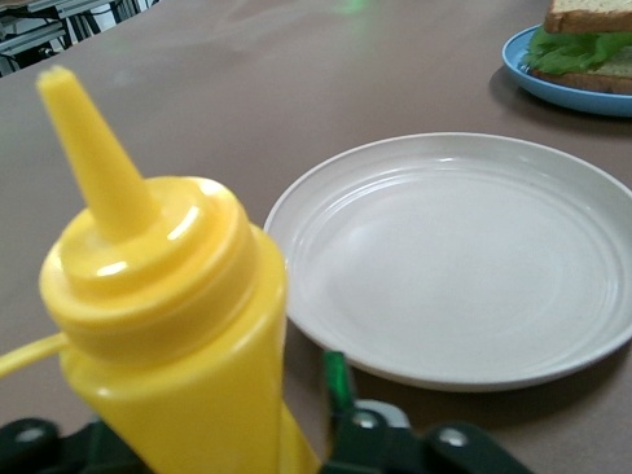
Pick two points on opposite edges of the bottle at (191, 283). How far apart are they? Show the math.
Physical span ≈ 3.8 cm
Edge pixels: (47, 308), (282, 268)
Apparent span = √((282 − 47)² + (308 − 268)²) = 238 px
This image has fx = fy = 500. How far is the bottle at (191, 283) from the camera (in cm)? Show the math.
Distance = focal length × physical span / apparent span = 500 × 3.8 / 238 = 8.0 cm
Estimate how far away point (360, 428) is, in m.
0.113
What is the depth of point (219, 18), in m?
0.819
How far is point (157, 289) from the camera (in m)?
0.074
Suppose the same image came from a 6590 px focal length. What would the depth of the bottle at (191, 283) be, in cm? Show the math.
Distance = focal length × physical span / apparent span = 6590 × 3.8 / 238 = 105.2 cm
